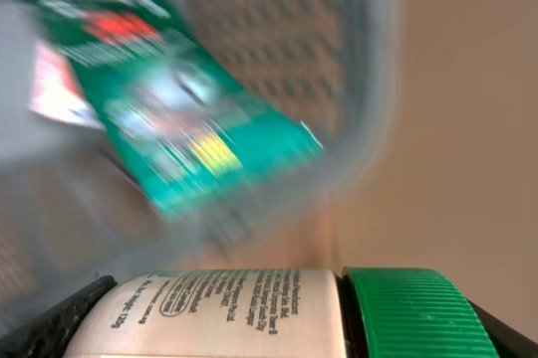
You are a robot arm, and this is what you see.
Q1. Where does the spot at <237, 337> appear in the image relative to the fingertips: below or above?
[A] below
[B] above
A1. A

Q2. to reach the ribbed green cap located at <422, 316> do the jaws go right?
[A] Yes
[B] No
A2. A

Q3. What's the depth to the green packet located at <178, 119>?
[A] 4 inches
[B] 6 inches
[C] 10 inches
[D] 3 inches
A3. C

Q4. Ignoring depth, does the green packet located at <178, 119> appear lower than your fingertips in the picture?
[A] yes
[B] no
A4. B

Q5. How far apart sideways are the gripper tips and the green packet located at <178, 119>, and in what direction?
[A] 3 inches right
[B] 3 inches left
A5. B

